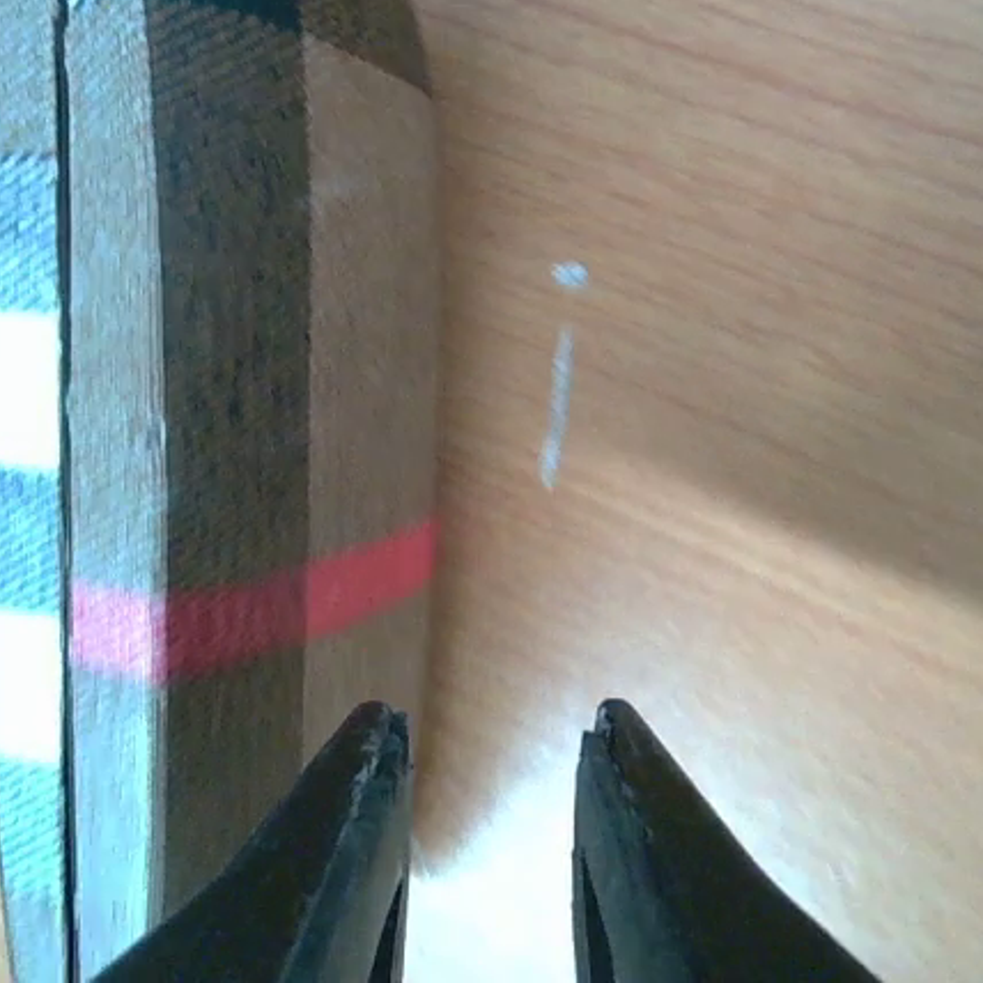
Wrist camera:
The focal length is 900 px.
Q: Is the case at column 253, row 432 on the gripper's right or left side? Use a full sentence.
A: For alignment with the case at column 253, row 432, the direction of travel is left.
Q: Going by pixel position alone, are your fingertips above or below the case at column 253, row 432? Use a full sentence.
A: The fingertips appear below the case at column 253, row 432 in the 2D image.
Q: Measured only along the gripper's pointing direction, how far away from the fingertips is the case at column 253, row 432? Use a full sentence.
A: Ignoring sideways offset, the case at column 253, row 432 is ahead of the fingertips along the gripper's axis by 1.8 cm.
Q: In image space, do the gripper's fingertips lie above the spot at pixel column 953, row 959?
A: Yes.
